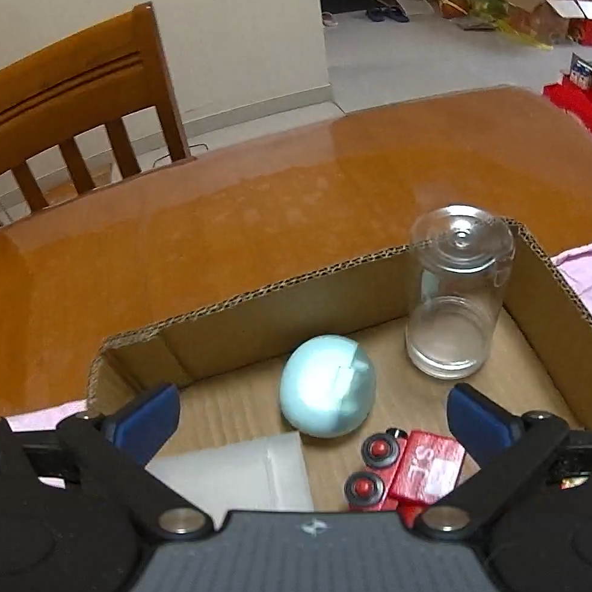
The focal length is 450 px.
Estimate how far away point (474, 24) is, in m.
2.616
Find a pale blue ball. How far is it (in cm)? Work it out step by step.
Location: (328, 394)
Endpoints: (327, 335), (327, 438)
Span in the image = 438 - 335 = 103 px
Physical span ≈ 5.5 cm
Depth = focal length × physical span / span in the image = 450 × 5.5 / 103 = 24.0 cm
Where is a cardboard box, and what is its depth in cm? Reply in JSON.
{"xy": [259, 293], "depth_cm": 23.0}
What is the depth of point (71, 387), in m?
0.283
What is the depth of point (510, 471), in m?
0.071
